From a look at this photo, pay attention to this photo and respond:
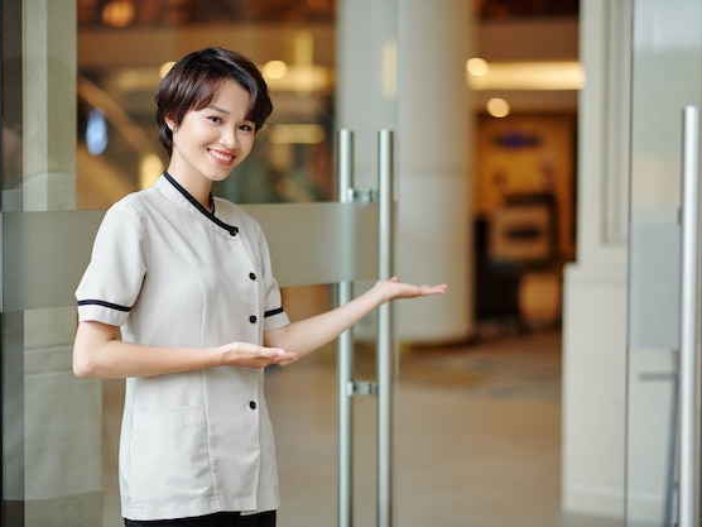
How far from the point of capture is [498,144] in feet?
74.8

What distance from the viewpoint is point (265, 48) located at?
360 centimetres

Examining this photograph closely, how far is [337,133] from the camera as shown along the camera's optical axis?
11.6ft

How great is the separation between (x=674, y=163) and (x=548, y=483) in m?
3.22

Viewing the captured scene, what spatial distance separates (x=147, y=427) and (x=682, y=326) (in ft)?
4.66

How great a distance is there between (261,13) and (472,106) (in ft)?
23.8

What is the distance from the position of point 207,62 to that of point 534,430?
550 centimetres

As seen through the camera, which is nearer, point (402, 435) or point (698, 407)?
point (698, 407)

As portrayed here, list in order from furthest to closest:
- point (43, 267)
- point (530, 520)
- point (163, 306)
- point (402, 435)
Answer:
point (402, 435)
point (530, 520)
point (43, 267)
point (163, 306)

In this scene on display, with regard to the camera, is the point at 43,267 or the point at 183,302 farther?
the point at 43,267

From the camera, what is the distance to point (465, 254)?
11.8 m

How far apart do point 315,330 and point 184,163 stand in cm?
44

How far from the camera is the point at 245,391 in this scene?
7.64ft

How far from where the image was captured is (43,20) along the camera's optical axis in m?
2.91

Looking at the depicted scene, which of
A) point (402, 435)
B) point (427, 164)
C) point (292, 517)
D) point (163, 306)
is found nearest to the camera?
point (163, 306)

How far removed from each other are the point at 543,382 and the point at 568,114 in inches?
539

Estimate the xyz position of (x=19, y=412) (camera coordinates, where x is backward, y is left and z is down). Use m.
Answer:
(-2.91, 0.78, 0.35)

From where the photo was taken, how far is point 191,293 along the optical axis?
223cm

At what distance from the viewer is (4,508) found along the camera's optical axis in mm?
2910

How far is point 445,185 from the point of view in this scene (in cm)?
1147

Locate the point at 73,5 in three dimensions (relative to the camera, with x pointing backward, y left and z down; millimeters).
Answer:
(-2986, 668, -621)

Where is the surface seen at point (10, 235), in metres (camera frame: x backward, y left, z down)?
(-2.79, 0.77, -0.06)

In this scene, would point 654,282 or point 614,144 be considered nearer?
point 654,282
